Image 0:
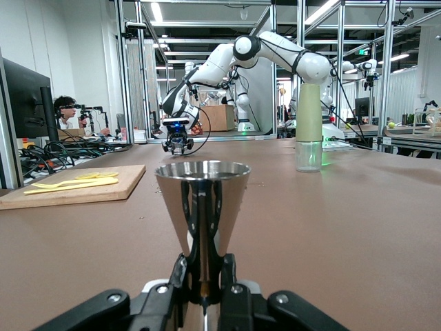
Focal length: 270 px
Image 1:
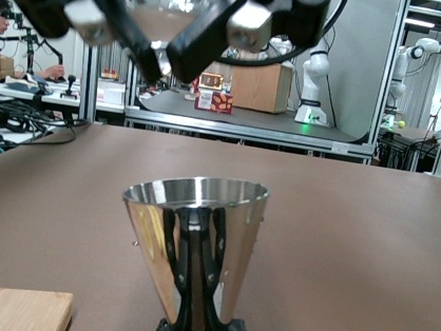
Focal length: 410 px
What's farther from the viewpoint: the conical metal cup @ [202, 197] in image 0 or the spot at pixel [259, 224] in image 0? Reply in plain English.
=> It would be the spot at pixel [259, 224] in image 0.
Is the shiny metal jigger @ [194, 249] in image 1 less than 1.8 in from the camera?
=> No.
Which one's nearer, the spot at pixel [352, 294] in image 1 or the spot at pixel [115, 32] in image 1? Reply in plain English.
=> The spot at pixel [115, 32] in image 1, it seems.
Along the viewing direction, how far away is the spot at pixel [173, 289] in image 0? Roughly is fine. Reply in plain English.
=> Maybe 5 in.
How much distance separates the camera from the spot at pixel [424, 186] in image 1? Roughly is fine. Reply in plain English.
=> 46 in from the camera.
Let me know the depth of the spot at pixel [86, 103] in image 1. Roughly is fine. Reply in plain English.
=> Somewhere near 51 in.
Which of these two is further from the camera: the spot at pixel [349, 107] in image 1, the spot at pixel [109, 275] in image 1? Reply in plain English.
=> Farther: the spot at pixel [349, 107] in image 1
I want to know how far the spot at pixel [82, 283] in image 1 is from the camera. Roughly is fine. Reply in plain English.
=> Its depth is about 15 in.
